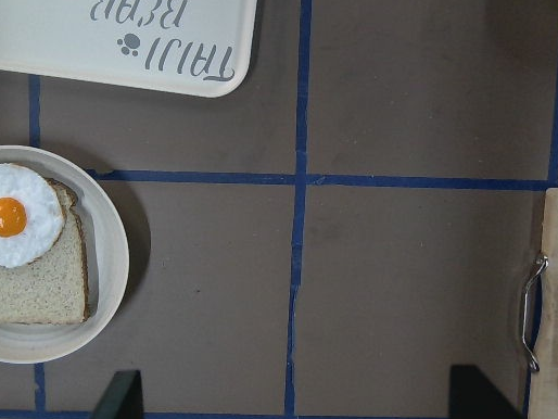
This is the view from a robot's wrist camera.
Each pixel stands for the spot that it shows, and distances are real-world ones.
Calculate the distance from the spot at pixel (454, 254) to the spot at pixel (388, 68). Approximately 184 millimetres
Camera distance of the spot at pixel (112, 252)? Approximately 456 millimetres
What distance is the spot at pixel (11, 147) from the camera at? Approximately 424 millimetres
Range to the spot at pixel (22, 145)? Approximately 450 millimetres
